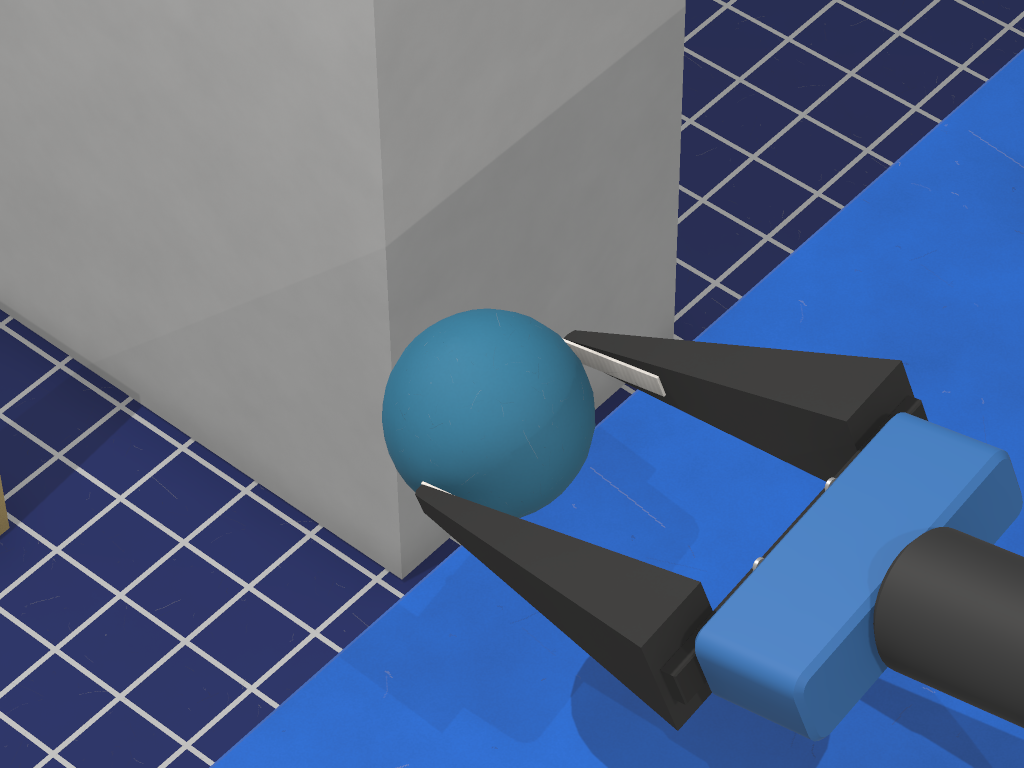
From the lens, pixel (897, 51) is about 250 centimetres away.
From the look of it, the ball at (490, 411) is 107 centimetres from the camera.
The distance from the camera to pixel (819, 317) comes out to 130 centimetres.
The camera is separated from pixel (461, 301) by 206 centimetres.
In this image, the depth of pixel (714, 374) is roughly 107 centimetres.
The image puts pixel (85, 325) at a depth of 226 centimetres.
